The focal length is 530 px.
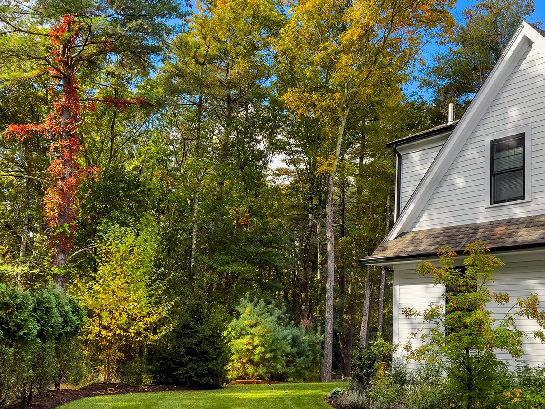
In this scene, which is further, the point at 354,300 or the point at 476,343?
the point at 354,300

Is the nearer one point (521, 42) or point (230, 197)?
point (521, 42)

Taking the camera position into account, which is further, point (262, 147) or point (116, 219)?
point (262, 147)

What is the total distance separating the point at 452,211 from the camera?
1191 cm

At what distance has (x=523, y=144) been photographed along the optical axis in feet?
35.6

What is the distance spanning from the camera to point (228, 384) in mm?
17100

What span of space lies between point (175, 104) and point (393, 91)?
1054 cm

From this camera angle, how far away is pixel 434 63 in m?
27.1

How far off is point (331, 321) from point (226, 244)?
8615 mm

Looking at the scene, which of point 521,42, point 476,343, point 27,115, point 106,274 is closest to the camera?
point 476,343

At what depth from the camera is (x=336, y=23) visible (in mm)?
19192

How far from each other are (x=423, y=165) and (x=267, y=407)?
7115 millimetres

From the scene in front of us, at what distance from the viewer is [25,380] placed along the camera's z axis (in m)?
9.88

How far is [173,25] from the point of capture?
65.6 ft

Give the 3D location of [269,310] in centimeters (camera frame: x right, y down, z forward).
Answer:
(-12, 442, 2229)

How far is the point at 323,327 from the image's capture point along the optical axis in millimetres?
31944

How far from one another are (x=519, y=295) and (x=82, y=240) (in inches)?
701

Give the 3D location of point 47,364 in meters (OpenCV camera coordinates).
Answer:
(-4.36, 3.08, 10.39)

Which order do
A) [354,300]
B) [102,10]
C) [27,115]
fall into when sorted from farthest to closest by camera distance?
[354,300]
[27,115]
[102,10]

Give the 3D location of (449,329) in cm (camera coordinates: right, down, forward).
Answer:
(305, 215, 913)

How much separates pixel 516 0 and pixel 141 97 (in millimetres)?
18564

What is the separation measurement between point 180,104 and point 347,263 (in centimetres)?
1115

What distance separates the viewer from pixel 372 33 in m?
18.5
